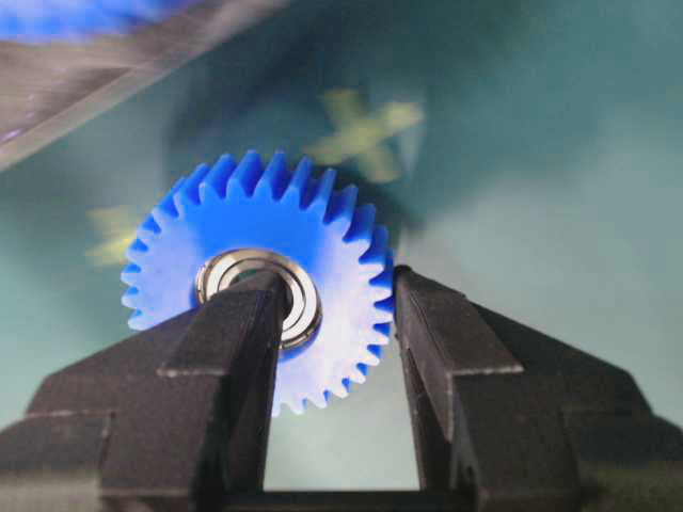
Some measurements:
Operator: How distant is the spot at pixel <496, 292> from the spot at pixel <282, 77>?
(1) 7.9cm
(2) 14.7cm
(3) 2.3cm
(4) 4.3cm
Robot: (1)
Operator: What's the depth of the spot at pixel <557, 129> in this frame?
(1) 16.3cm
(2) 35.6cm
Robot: (1)
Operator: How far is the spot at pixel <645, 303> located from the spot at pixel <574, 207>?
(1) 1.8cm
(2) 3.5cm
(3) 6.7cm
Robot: (2)
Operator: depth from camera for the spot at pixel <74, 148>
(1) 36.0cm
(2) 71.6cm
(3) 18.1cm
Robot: (3)
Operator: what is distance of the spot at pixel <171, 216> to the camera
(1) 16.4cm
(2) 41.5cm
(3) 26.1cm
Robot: (1)
